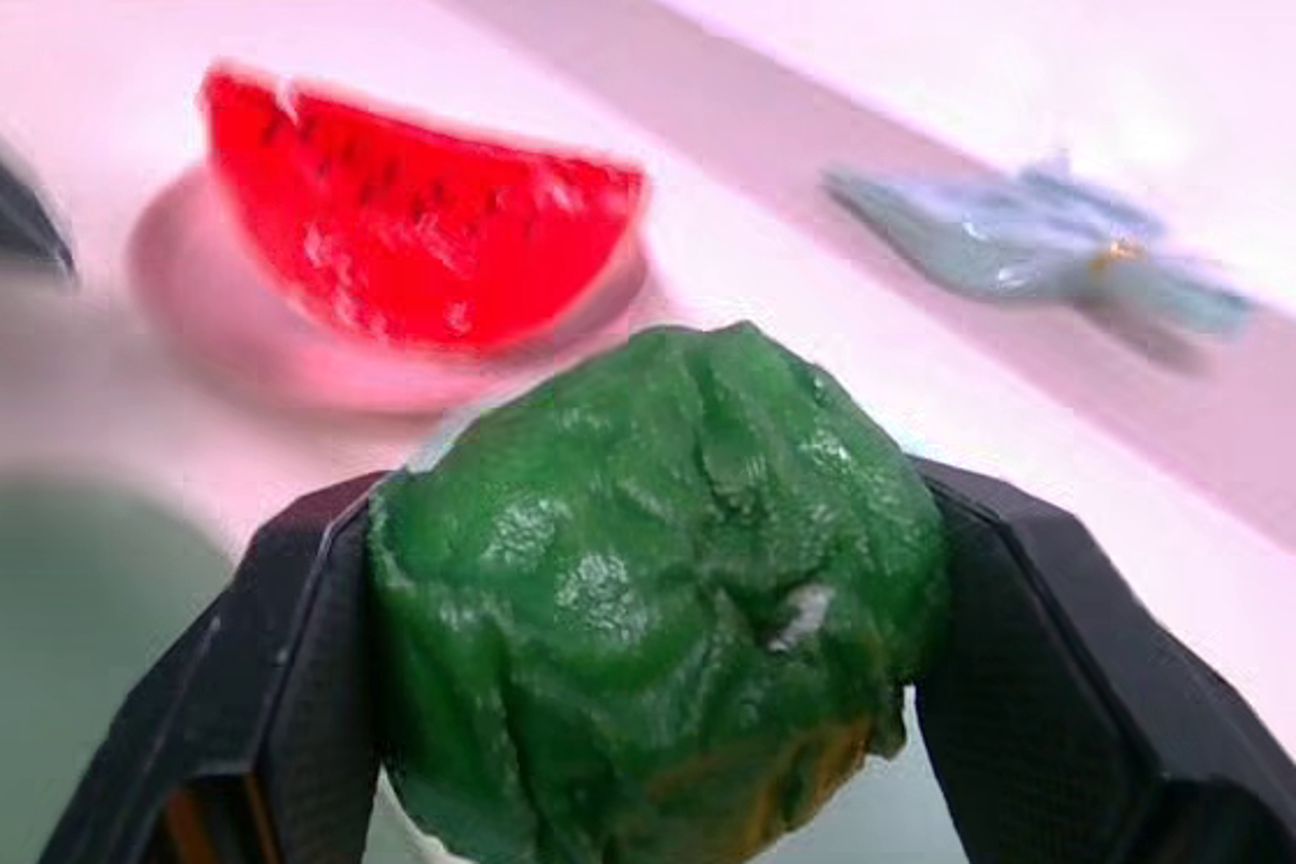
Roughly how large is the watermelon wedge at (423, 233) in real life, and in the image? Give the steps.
Physical size: about 14.2 cm
Opposite edges: (219, 182), (602, 278)
Size in the image = sqrt((602 - 219)^2 + (278 - 182)^2) = 395 px
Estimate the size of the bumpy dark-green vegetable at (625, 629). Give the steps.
Physical size: about 5.5 cm
Opposite edges: (392, 779), (902, 454)
Size in the image = sqrt((902 - 392)^2 + (779 - 454)^2) = 605 px
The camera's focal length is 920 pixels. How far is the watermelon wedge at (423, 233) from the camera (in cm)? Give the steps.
Distance from the camera = focal length * physical size / size in the image = 920 * 14.2 / 395 = 33.1 cm
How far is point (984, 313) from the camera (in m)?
0.430
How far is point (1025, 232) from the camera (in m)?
0.476
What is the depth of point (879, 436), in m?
0.085
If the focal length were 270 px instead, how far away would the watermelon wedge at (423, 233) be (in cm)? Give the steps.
Distance from the camera = focal length * physical size / size in the image = 270 * 14.2 / 395 = 9.7 cm
